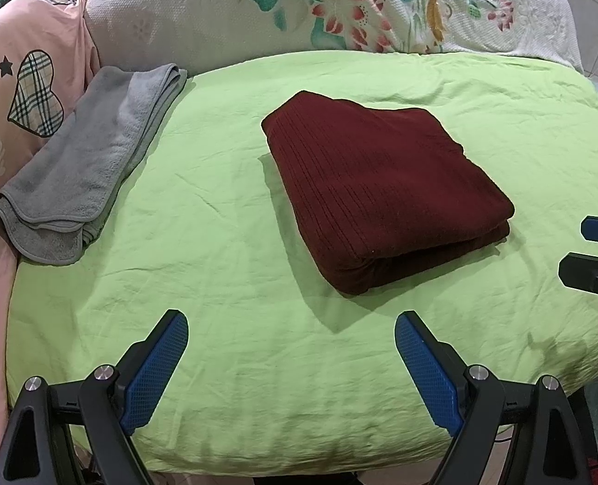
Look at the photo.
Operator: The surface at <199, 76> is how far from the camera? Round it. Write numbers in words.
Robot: fifty-six centimetres
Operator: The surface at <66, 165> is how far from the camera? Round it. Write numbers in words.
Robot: thirty-eight centimetres
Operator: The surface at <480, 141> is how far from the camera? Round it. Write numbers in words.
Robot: thirty-seven centimetres
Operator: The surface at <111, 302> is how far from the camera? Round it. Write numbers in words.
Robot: twenty-seven centimetres
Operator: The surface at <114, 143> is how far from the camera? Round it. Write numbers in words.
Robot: forty-one centimetres
